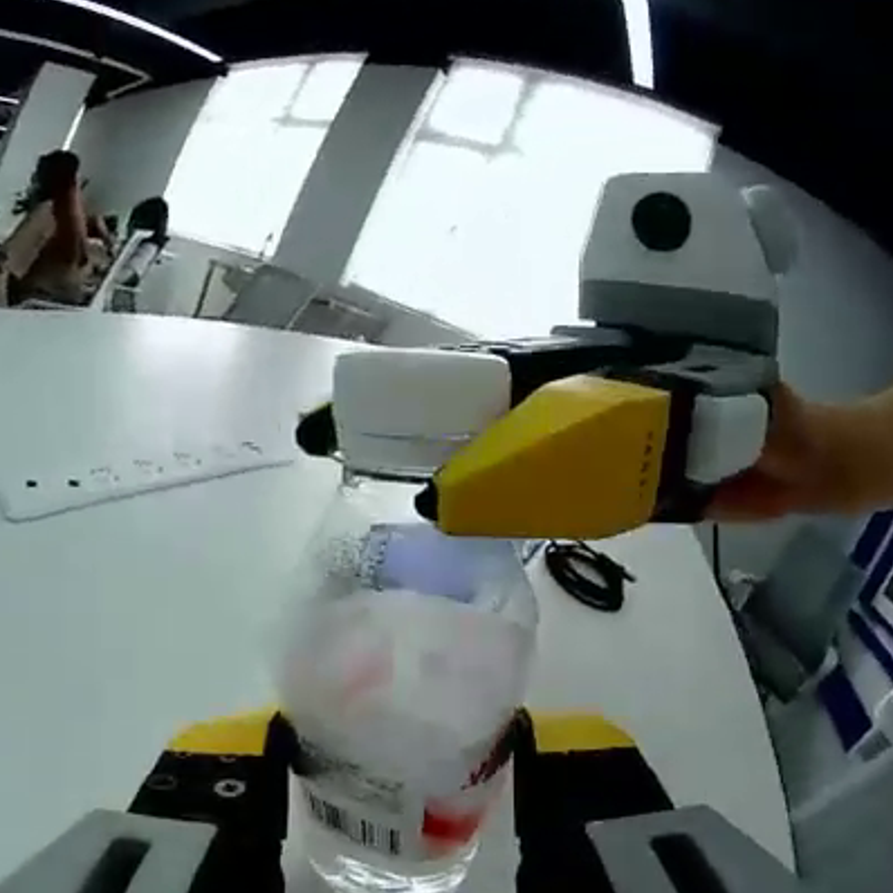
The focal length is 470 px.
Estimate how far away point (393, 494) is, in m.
0.082
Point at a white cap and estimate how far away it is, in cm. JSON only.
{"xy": [411, 404], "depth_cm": 7.7}
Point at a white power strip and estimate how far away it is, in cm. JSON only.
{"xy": [32, 494], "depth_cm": 24.9}
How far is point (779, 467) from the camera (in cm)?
15.8
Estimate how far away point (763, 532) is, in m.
1.853
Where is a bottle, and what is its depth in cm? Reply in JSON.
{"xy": [411, 629], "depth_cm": 8.4}
